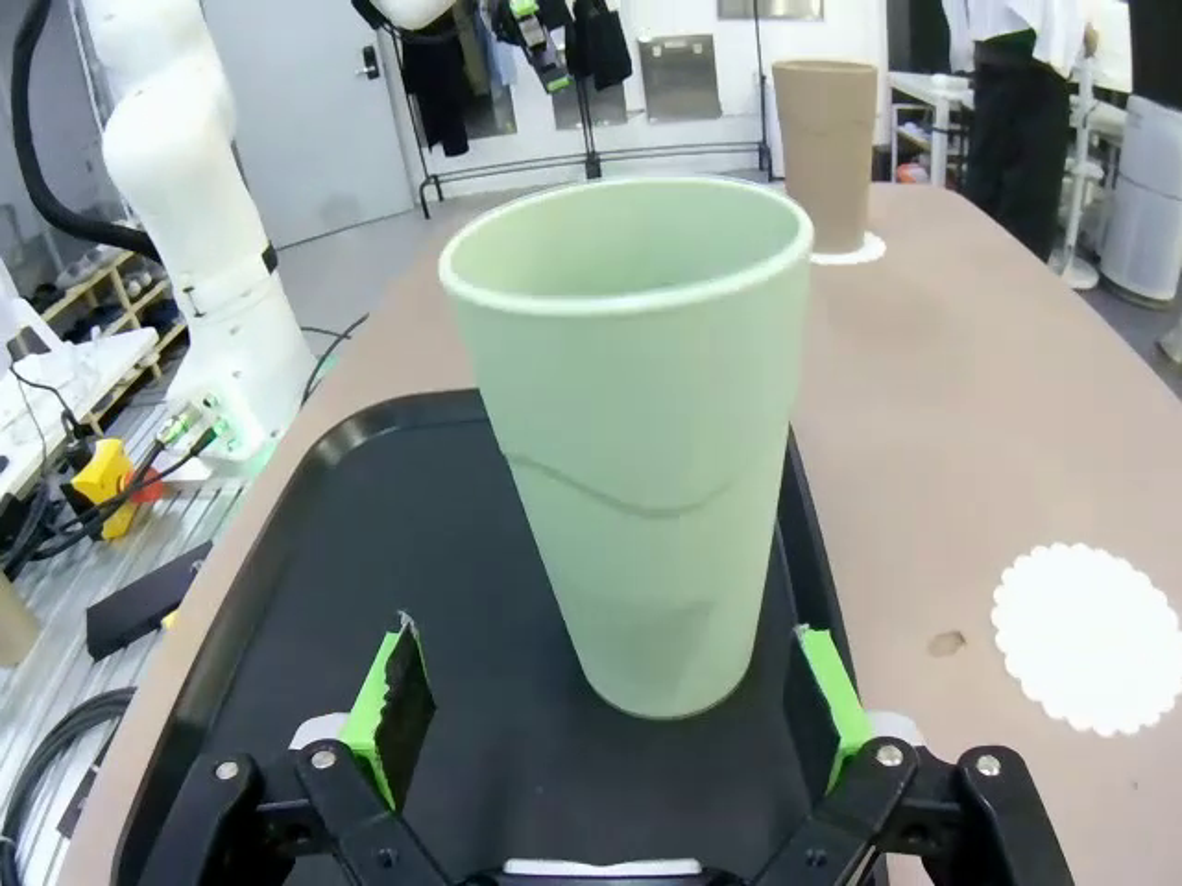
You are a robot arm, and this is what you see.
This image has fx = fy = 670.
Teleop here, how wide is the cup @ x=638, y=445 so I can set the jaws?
Approx. 72 millimetres.
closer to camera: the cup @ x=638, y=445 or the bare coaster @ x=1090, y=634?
The cup.
